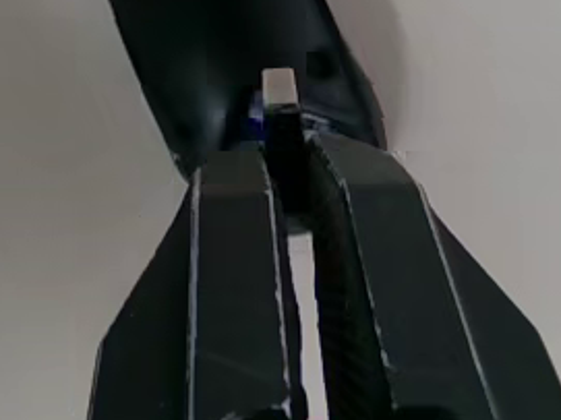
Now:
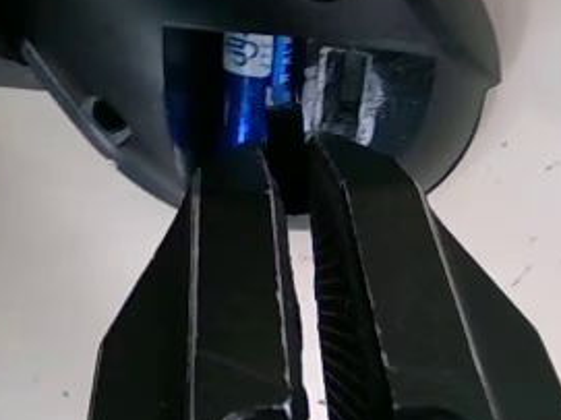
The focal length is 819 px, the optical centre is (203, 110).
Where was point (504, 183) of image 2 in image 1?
hidden
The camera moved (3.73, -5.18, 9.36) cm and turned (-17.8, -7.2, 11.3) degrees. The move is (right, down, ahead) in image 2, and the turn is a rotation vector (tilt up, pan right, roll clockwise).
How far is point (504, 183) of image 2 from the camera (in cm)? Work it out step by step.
In image 1: hidden, so can't triangulate
Estimated depth: about 12.8 cm
